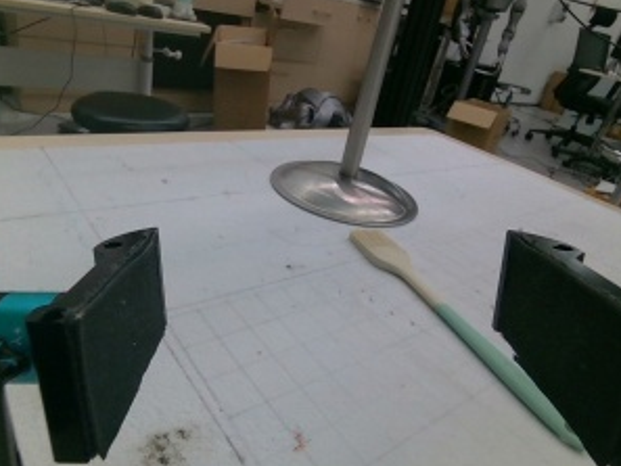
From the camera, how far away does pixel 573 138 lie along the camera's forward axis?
3.537 meters

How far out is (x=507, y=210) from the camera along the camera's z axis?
51.4 centimetres

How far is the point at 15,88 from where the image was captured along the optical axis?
1969 mm

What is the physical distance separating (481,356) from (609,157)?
2.241 m

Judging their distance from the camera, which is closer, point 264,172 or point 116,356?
point 116,356

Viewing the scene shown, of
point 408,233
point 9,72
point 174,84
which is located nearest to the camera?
point 408,233

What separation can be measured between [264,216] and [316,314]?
0.128 m

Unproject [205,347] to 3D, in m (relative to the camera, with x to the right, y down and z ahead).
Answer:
(-0.055, 0.060, 0.233)

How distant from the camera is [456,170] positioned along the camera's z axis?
2.011 ft

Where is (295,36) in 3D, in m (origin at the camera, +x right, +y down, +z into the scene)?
(-0.098, -1.255, 2.894)

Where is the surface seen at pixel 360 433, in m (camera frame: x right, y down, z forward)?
(0.022, 0.091, 0.207)

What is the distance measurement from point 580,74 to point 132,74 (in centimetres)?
318.0

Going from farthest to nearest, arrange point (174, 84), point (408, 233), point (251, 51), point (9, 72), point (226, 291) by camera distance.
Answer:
point (174, 84) > point (251, 51) > point (9, 72) > point (408, 233) > point (226, 291)

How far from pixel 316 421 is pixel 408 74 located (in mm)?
1518

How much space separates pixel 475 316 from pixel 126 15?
160.7 centimetres

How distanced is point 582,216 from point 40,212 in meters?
0.565

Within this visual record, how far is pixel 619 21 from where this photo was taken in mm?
3503

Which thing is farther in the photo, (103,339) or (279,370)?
(279,370)

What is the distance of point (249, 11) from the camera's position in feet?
8.952

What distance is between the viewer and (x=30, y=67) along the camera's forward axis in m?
1.744

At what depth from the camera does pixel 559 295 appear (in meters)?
0.084

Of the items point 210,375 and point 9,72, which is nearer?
point 210,375

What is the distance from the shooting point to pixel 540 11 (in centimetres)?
365.9
